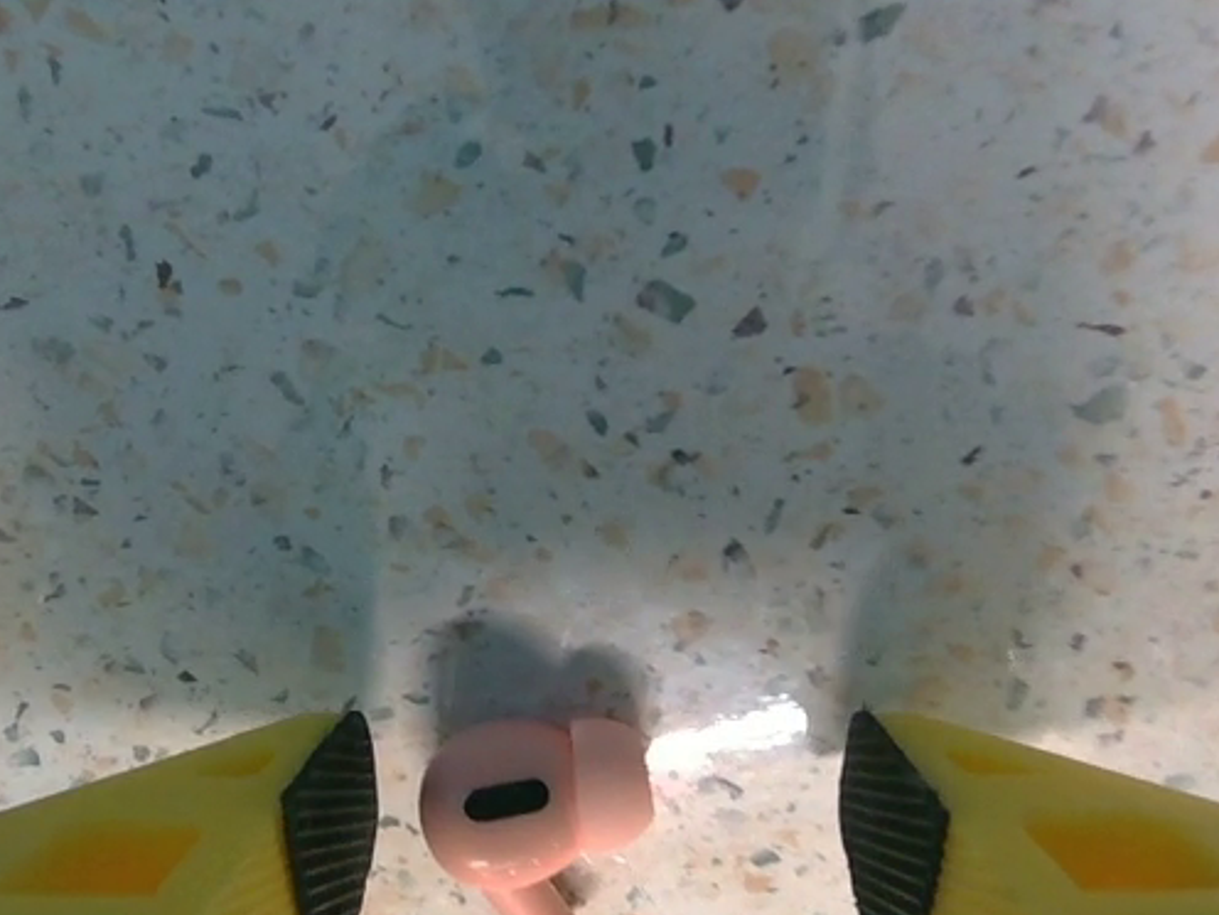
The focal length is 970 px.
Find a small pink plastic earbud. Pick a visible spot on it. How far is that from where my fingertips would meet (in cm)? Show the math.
Where the fingertips would meet: at (607, 763), depth ≈ 9.3 cm
Small pink plastic earbud: at (512, 810), depth ≈ 8.7 cm
Ahead = object depth − fingertip depth = 8.7 − 9.3 = -0.6 cm
Right of the fingertips ≈ -0.9 cm
Down from the fingertips ≈ 0.2 cm
Straight-line distance = √(ahead² + right² + down²) = √((-0.6)² + (-0.9)² + 0.2²) = 1.1 cm
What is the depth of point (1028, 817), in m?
0.07
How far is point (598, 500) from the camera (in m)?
0.09
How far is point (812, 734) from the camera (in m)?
0.10
